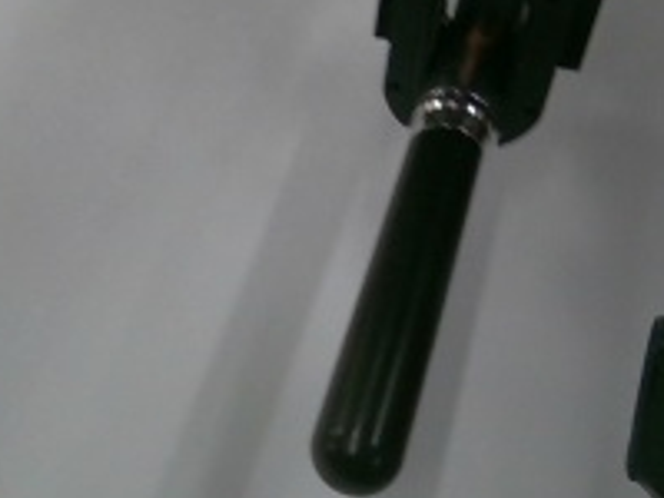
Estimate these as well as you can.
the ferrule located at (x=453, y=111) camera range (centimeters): 17.0
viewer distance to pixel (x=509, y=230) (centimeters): 21.9
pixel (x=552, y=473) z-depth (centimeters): 18.2
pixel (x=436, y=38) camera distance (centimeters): 17.3
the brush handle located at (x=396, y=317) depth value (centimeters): 13.8
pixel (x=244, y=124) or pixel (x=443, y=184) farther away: pixel (x=244, y=124)
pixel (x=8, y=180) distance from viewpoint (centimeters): 21.3
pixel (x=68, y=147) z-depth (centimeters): 22.1
